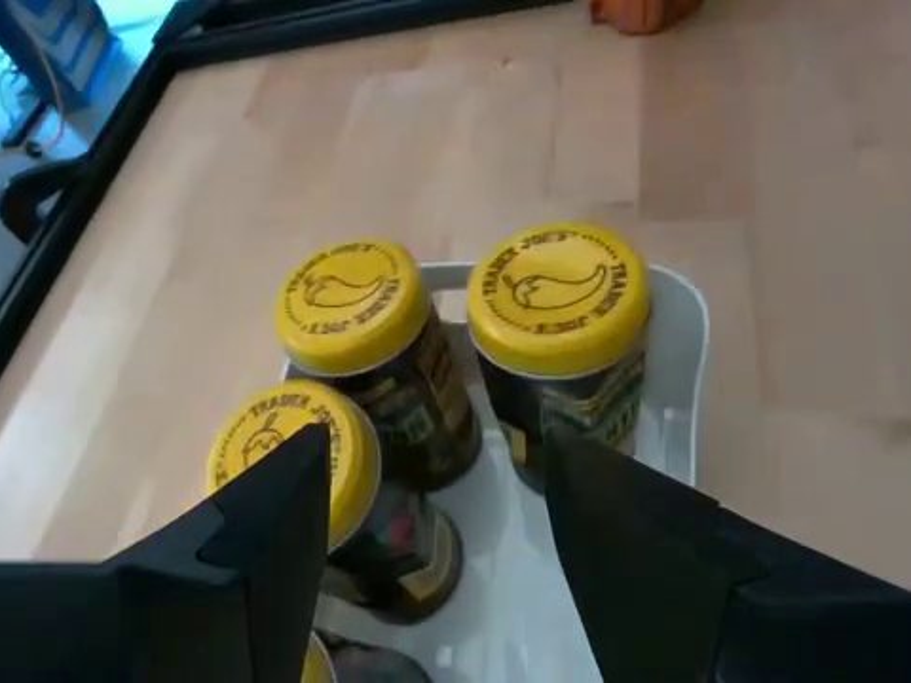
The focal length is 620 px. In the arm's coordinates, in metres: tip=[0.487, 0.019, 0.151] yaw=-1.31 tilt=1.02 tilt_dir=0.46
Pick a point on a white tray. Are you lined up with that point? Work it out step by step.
White tray: pixel (501, 636)
Going straight down, the gripper lands at: (522, 631)
Gap right in the picture ≈ -0.008 m
Gap up in the picture ≈ -0.001 m
Picture right, in the arm's axes = (cos(yaw), sin(yaw)) = (cos(-1.31), sin(-1.31)) = (0.258, -0.966)
Picture up, in the arm's axes = (-sin(yaw), cos(yaw)) = (0.966, 0.258)
Move = gap right · picture right + gap up · picture up = -0.008 · (0.258, -0.966) + (-0.001) · (0.966, 0.258) = (-0.003, 0.007) m
New position = tip + move = (0.487, 0.019) + (-0.003, 0.007) = (0.484, 0.026) m
Distance to move = √((-0.003)² + 0.007²) = 0.008 m
Lined up (within 0.02 m)? 0.008 < 0.02, so yes
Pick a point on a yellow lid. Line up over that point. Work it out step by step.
Yellow lid: pixel (557, 296)
Going straight down, the gripper lands at: (522, 631)
Gap right in the picture ≈ 0.031 m
Gap up in the picture ≈ 0.058 m
Picture right, in the arm's axes = (cos(yaw), sin(yaw)) = (cos(-1.31), sin(-1.31)) = (0.258, -0.966)
Picture up, in the arm's axes = (-sin(yaw), cos(yaw)) = (0.966, 0.258)
Move = gap right · picture right + gap up · picture up = 0.031 · (0.258, -0.966) + 0.058 · (0.966, 0.258) = (0.064, -0.015) m
New position = tip + move = (0.487, 0.019) + (0.064, -0.015) = (0.551, 0.004) m
Distance to move = √(0.064² + (-0.015)²) = 0.066 m
Already lined up (within 0.02 m)? 0.066 ≥ 0.02, so no
